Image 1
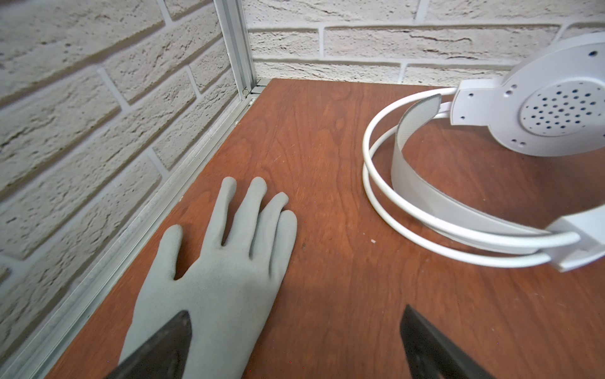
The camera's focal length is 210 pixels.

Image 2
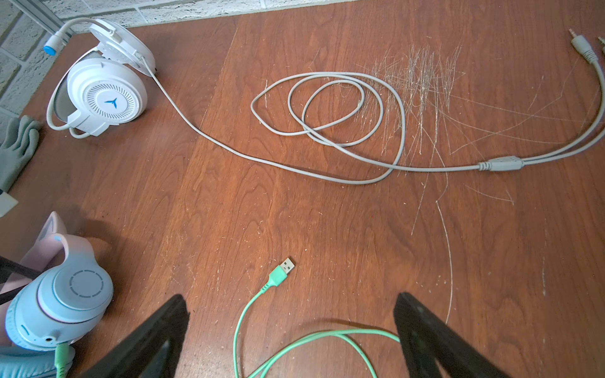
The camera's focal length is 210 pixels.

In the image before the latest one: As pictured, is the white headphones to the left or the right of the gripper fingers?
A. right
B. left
A
